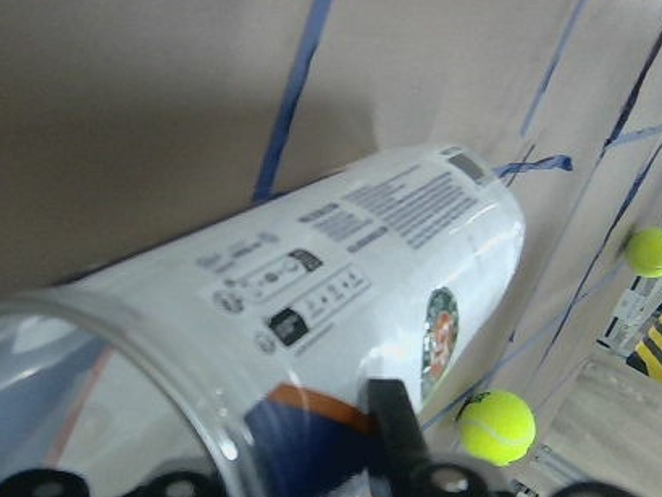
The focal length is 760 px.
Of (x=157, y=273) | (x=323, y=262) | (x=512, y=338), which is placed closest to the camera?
(x=157, y=273)

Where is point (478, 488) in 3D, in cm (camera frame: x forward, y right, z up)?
(11.1, 2.1, -3.5)

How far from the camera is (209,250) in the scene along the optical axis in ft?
0.52

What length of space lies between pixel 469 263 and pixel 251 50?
0.291 ft

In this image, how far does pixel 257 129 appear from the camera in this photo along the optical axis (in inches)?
9.36

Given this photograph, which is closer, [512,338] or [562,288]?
[512,338]

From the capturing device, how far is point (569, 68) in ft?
1.53

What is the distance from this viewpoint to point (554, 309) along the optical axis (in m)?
0.85

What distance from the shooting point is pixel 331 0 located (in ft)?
0.77

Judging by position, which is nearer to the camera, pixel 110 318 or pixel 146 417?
pixel 110 318

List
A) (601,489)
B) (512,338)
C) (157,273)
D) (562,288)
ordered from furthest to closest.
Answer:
1. (562,288)
2. (512,338)
3. (157,273)
4. (601,489)

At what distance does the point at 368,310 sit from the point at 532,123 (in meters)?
0.32

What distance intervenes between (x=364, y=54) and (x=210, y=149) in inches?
2.95

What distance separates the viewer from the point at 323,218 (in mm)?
189

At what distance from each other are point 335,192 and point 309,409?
76 mm

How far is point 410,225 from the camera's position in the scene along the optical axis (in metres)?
0.21

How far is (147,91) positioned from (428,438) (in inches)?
20.77

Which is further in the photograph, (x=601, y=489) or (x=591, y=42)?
(x=591, y=42)

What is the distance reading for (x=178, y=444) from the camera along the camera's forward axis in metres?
0.18

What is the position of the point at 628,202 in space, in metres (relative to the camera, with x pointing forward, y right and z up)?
(0.912, 0.349, 0.054)

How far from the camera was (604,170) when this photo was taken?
27.69 inches

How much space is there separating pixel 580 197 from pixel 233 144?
0.51m

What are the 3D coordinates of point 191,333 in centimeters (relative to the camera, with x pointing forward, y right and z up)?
(13.4, -2.5, -1.5)
